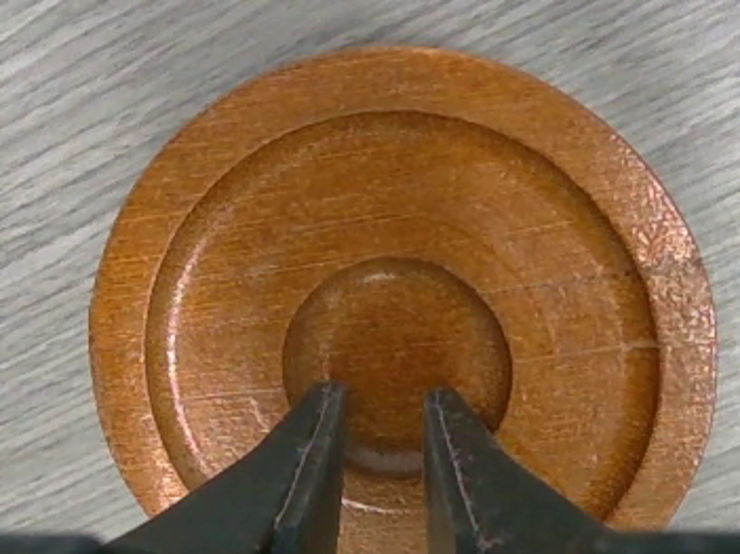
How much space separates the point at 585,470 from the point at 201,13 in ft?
0.342

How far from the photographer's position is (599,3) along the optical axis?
137 millimetres

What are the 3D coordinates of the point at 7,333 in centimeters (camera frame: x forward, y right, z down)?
(16.3, -7.1, 1.1)

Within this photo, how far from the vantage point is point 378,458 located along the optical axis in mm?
148

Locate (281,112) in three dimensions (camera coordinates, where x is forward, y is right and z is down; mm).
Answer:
(136, -14, -27)

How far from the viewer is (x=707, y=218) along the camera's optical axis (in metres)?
0.140

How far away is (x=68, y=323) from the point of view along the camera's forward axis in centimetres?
16.1

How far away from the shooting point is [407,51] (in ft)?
0.434

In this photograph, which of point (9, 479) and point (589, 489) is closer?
point (589, 489)

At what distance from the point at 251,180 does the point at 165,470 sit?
5.5 cm

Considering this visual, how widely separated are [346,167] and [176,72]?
37 millimetres

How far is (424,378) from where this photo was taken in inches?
5.73

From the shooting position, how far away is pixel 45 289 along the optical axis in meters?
0.160

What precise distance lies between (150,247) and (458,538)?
8.0cm

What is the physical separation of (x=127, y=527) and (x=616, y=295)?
0.348ft

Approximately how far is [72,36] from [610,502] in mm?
126

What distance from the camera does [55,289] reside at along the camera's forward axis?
160 millimetres

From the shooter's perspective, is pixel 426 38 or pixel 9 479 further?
pixel 9 479

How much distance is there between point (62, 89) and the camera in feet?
0.501

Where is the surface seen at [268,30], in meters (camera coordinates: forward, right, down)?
(0.145, -0.017, -0.043)

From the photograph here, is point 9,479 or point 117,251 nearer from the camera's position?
point 117,251
